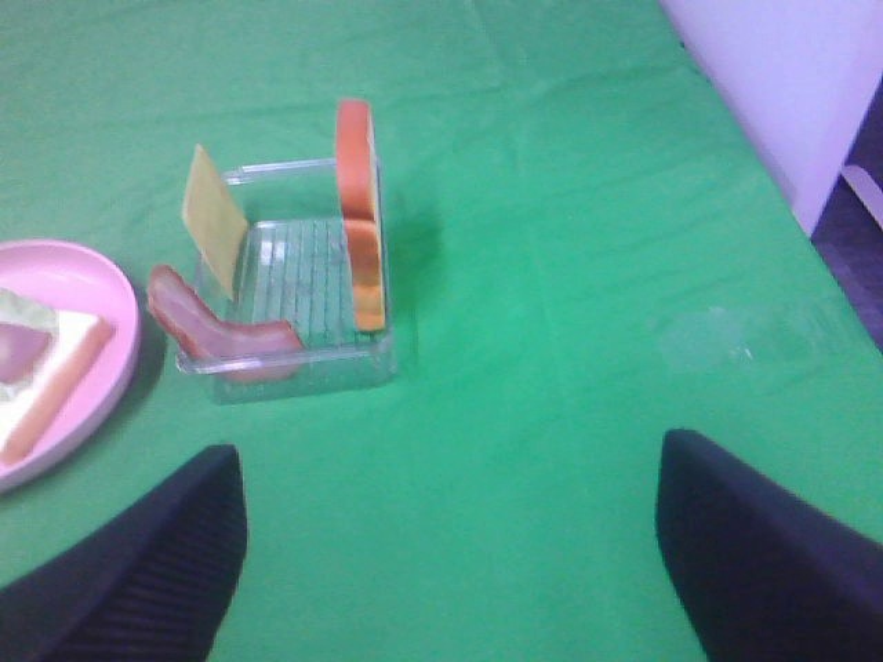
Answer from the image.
Relative to the gripper, is the green cloth at [609, 279] on the left? Write 1 for yes and 0 for no.
0
Compute the distance along the gripper's forward axis from the finger tips to the green cloth at [609, 279].
37.9 centimetres.
